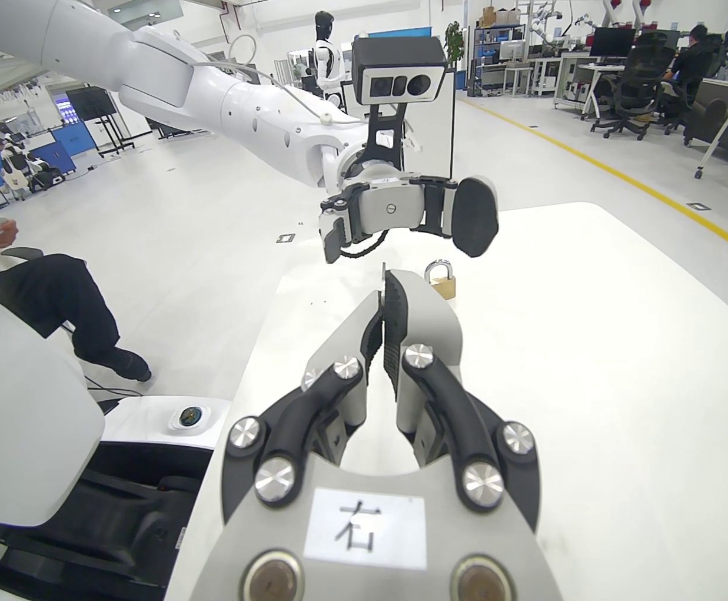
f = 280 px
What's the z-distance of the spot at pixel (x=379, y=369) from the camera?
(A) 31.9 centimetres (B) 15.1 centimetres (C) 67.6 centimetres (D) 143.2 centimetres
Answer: A
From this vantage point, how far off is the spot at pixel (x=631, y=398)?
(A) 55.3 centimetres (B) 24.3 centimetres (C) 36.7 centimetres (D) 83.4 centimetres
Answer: B
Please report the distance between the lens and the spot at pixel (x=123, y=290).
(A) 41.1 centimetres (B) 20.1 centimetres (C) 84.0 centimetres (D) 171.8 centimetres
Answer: D
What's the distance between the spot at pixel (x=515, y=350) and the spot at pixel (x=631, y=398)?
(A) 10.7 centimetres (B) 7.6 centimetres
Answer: A
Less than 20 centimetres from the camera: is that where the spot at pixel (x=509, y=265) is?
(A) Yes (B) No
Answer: B
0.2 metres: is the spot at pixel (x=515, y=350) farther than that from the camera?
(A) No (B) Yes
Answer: B
